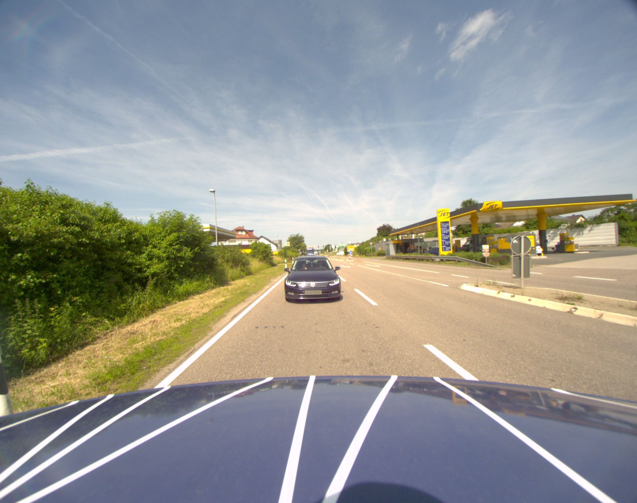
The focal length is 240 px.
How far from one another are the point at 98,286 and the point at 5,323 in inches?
109

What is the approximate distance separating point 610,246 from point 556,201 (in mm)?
20419

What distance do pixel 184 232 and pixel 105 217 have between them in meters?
3.18

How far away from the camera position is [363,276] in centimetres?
1595

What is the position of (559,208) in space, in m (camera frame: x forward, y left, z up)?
(27.49, -26.68, 4.69)

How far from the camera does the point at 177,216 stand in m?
11.6

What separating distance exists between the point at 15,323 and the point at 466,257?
85.5ft

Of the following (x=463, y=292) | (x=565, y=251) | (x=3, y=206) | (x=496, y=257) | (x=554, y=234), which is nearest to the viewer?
(x=3, y=206)

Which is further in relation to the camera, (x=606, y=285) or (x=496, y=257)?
(x=496, y=257)

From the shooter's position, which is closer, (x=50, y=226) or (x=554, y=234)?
(x=50, y=226)

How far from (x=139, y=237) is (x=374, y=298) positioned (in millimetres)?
9523

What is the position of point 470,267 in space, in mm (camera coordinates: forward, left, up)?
(19104, -11859, -1260)

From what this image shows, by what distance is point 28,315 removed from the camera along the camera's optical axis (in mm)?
4657

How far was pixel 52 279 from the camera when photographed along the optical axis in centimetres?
555

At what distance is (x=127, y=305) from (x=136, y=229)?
4.04 metres

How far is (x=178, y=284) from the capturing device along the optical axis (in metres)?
10.7

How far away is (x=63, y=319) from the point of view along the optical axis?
5304 millimetres

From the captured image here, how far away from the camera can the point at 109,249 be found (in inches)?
296

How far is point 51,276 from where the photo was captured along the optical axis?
5.47 m

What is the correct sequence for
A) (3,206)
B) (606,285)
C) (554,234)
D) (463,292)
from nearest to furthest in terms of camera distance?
(3,206)
(463,292)
(606,285)
(554,234)

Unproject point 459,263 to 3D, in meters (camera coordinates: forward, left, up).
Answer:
(22.06, -12.67, -1.13)

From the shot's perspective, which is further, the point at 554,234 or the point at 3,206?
the point at 554,234

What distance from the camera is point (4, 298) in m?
4.43
